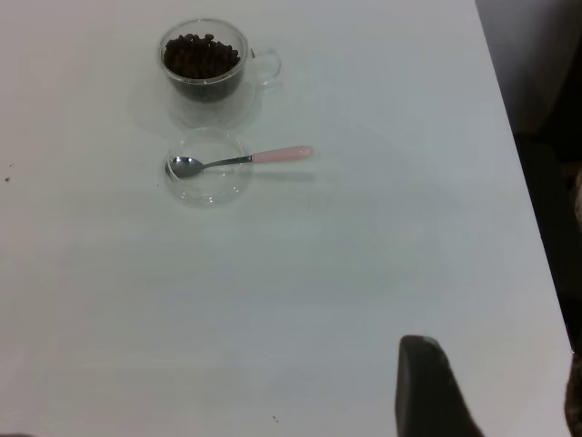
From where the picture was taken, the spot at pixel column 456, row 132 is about 58 cm away.
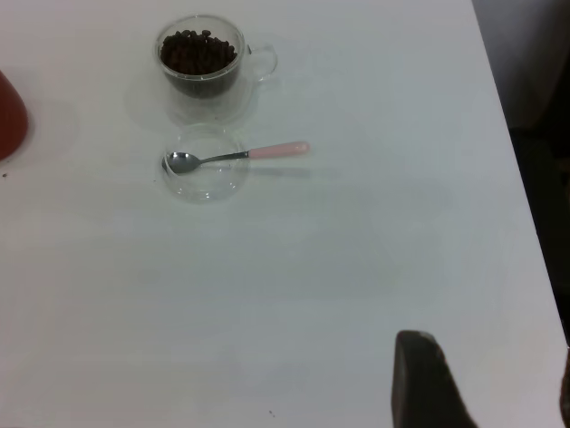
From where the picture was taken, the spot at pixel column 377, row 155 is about 56 cm away.
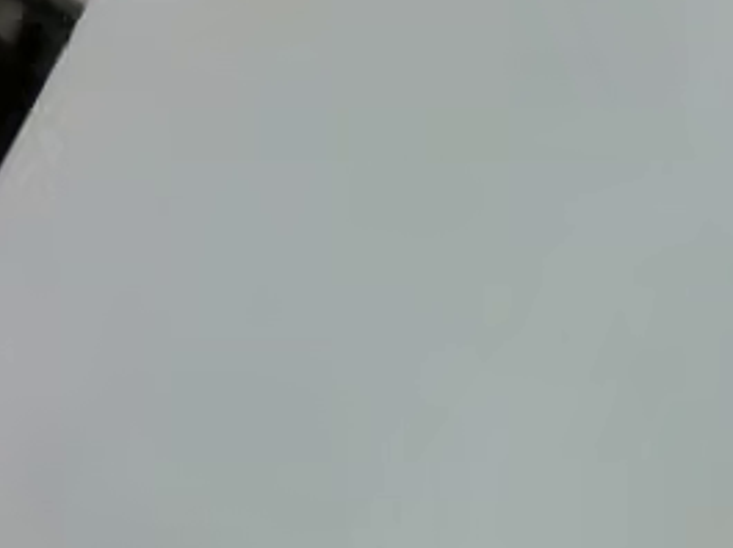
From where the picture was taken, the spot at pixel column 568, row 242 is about 44 cm away.
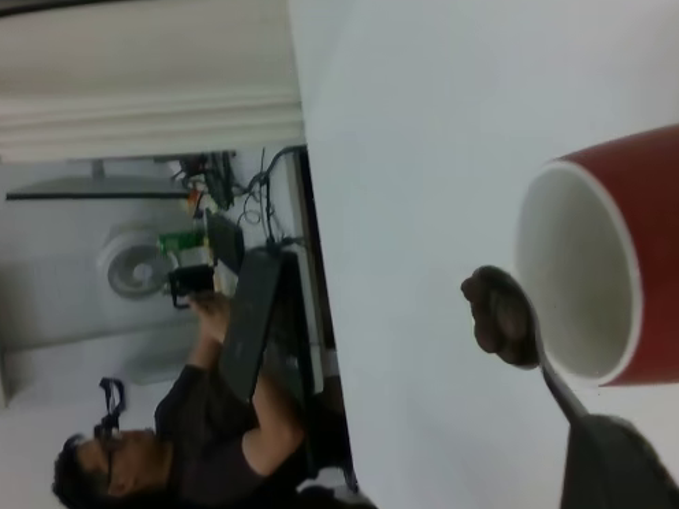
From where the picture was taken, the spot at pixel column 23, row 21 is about 79 cm away.
